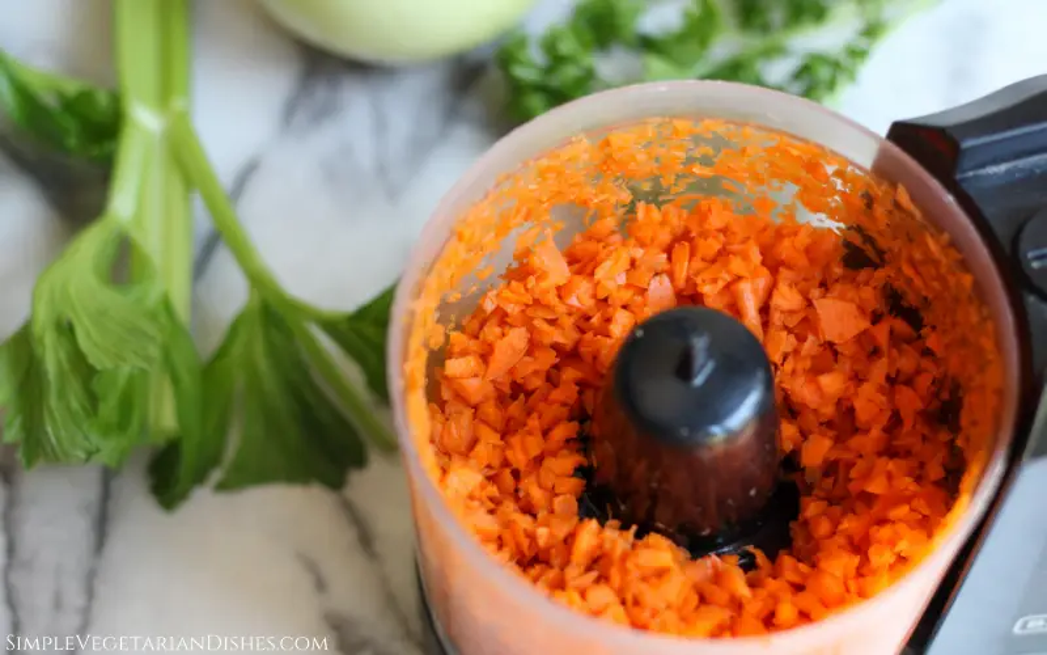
Input: Checking: how far is the black center spindle from my camera right now? Give it in mm.
Output: 335mm.
Input: Checking: how far is pixel 474,13 from my camera right now? Give it in mm.
Output: 437mm.
Input: Checking: how far is pixel 906,515 from my camera right now? Give it in mm.
Output: 349mm.
Input: Checking: how far is pixel 39,157 from my camera right now? Give it in mm.
Output: 468mm.
Input: Checking: how far is pixel 80,537 from my camera right now? Give it in mm.
Output: 417mm.
